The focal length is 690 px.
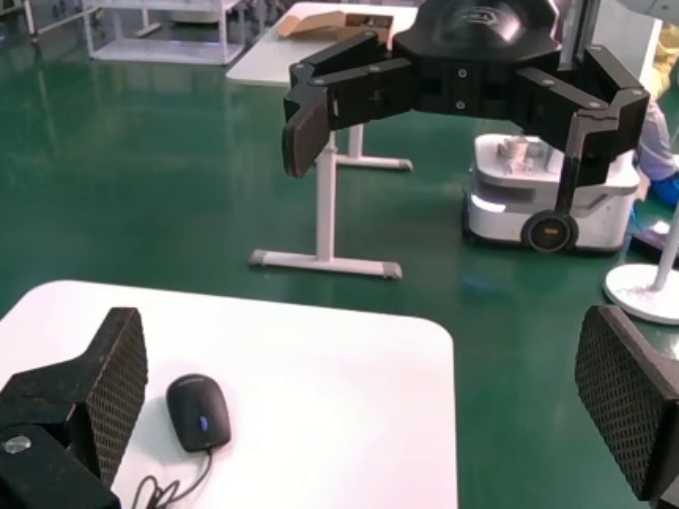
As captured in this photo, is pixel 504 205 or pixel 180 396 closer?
pixel 180 396

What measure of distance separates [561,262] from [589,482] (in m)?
1.061

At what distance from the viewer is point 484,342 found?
208.9 centimetres

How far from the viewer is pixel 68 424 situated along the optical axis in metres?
0.112

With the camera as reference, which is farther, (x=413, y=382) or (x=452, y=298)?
(x=452, y=298)

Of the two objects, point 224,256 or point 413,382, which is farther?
point 224,256

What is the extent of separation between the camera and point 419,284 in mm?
2365

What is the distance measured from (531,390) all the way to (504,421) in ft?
0.531

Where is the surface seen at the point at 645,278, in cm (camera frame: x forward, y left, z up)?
(226.6, -100.1, -7.9)

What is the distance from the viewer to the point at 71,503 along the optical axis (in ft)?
0.296

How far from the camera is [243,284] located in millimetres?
2348

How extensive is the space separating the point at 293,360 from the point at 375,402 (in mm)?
118

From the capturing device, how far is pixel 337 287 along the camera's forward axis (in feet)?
7.706

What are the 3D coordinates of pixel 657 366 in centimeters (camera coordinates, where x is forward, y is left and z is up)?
(12.8, -5.9, -2.1)

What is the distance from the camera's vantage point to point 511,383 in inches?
75.99

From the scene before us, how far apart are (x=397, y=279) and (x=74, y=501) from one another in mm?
2313

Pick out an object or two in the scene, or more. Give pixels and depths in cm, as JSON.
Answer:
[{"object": "mouse", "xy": [199, 410], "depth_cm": 69.1}]

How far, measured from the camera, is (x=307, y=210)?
2.845 metres
